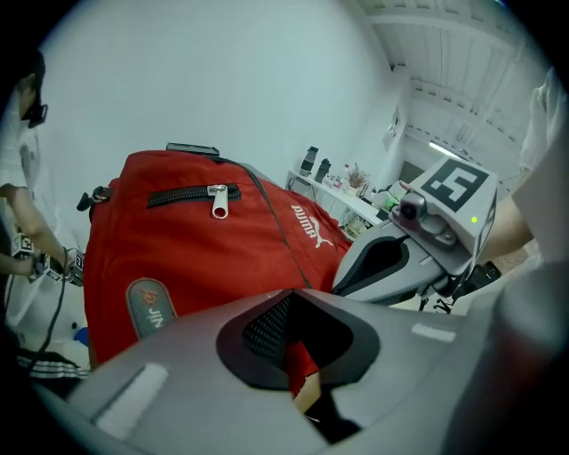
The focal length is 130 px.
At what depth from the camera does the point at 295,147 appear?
984 mm

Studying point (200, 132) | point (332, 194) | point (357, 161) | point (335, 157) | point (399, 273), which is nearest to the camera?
point (399, 273)

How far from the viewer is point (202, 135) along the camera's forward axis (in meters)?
0.568

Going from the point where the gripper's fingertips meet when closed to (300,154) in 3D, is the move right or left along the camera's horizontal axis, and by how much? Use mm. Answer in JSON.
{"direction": "right", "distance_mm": 117}

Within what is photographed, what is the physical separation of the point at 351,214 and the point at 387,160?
1176 mm

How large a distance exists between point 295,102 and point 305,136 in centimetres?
28.0

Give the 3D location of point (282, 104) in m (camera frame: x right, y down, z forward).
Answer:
(-0.026, -0.799, 0.696)

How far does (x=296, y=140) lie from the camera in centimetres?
94.7

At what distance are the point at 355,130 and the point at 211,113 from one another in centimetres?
148.2

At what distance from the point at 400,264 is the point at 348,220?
2.264 m

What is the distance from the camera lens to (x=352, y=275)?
4.90 inches

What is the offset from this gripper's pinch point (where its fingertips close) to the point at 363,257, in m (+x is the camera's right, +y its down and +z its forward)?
(0.075, -0.020, 0.021)

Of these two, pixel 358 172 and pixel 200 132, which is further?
pixel 358 172

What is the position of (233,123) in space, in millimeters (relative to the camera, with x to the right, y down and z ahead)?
(-300, -590, 622)

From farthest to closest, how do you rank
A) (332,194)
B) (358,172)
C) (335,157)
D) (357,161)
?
(357,161)
(335,157)
(358,172)
(332,194)

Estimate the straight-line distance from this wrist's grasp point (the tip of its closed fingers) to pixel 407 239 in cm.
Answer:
12.5

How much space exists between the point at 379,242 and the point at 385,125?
6.758ft

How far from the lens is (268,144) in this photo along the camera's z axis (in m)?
0.835

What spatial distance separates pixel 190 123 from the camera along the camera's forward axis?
1.625ft

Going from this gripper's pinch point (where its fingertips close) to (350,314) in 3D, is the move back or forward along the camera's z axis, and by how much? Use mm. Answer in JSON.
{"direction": "back", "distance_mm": 41}

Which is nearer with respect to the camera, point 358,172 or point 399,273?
point 399,273

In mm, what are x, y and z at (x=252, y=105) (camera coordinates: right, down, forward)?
(-193, -707, 611)

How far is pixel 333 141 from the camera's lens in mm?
1182

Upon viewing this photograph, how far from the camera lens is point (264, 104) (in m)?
0.642

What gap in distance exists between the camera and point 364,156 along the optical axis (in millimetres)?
1510

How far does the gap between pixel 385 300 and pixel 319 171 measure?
1062 mm

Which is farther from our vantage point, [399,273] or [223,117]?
[223,117]
